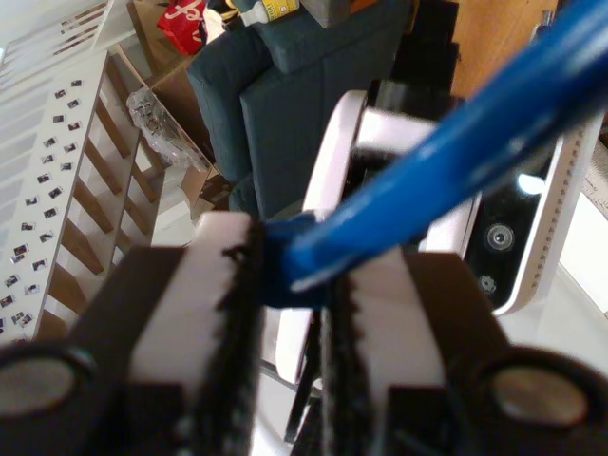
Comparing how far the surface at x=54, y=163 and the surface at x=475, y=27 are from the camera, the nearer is the surface at x=475, y=27.
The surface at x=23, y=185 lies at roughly 2.90 m from the camera.
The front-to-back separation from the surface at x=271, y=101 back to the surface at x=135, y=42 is 1.24 m.
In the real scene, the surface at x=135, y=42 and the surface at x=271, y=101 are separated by 1.60 m, point to point.
